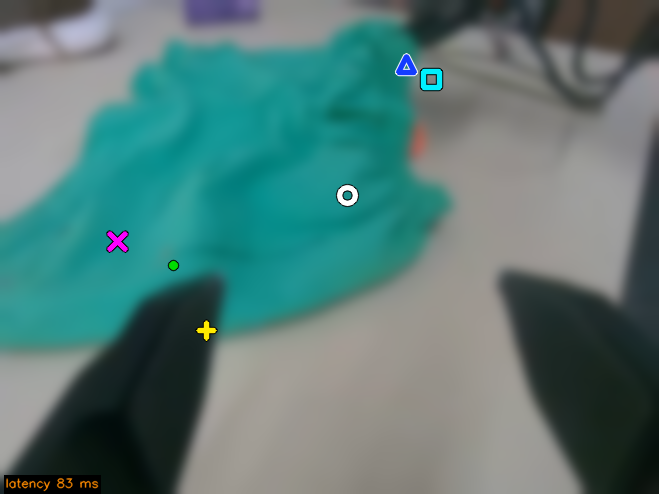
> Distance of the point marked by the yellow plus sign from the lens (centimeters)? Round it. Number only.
9
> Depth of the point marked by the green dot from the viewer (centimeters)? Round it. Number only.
22
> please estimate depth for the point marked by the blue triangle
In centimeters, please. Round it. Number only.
36
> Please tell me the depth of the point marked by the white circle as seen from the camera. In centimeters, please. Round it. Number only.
28
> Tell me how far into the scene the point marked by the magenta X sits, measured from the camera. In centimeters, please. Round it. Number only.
26
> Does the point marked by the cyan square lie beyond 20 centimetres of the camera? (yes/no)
yes
